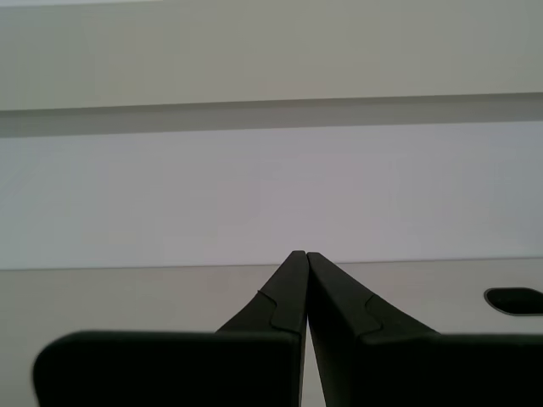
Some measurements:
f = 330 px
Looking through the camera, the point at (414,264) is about 0.548 metres away.
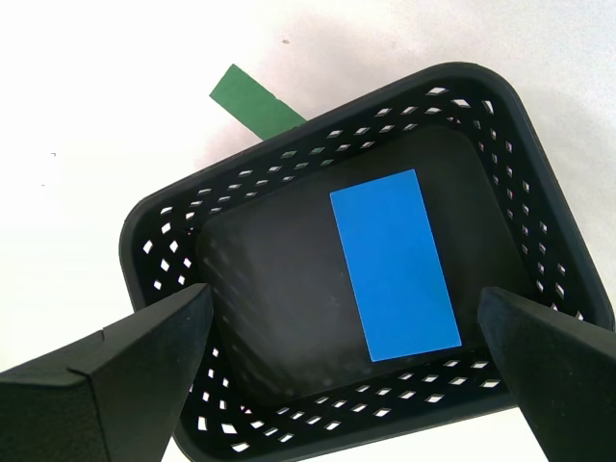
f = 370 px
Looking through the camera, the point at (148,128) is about 0.237 metres away.
